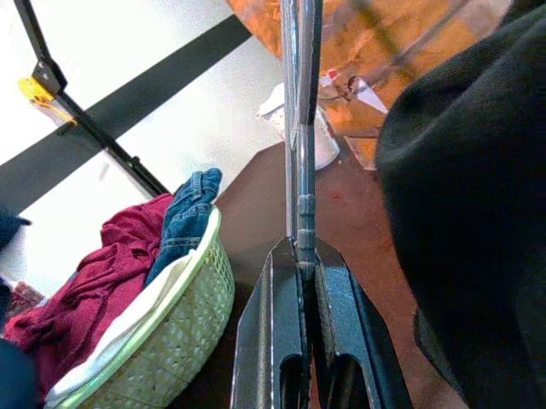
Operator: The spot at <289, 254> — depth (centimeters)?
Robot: 9.1
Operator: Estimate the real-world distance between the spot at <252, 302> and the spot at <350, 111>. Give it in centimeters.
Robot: 28.8
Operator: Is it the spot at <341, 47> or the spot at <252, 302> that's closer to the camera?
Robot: spot at <252, 302>
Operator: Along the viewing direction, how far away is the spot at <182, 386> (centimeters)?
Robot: 30.8
